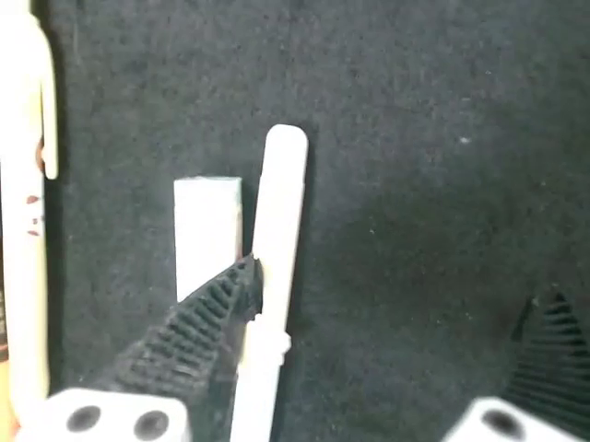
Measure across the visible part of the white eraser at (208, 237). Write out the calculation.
Physical size ≈ 1.9 cm
Opposite edges: (175, 239), (241, 237)
Size in the image = sqrt((241 - 175)^2 + (239 - 237)^2) = 66 px
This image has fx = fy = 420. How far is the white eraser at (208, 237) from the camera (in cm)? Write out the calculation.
Depth = focal length * physical size / size in the image = 420 * 1.9 / 66 = 12.1 cm
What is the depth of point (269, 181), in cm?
12.3
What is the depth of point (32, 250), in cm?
13.4
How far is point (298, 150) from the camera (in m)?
0.12
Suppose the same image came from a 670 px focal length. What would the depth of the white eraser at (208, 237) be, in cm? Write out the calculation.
Depth = focal length * physical size / size in the image = 670 * 1.9 / 66 = 19.3 cm
